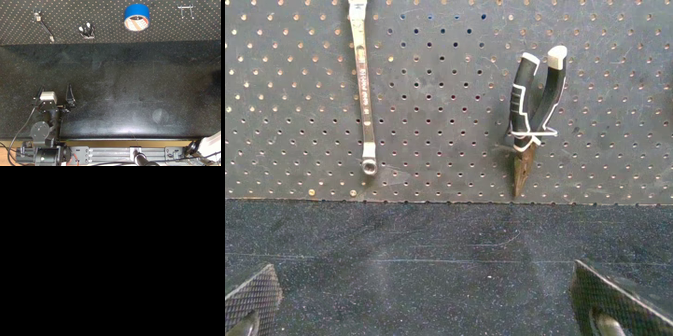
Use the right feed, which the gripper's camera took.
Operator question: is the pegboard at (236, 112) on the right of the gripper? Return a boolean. False
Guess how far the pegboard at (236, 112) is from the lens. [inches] 13.2 inches.
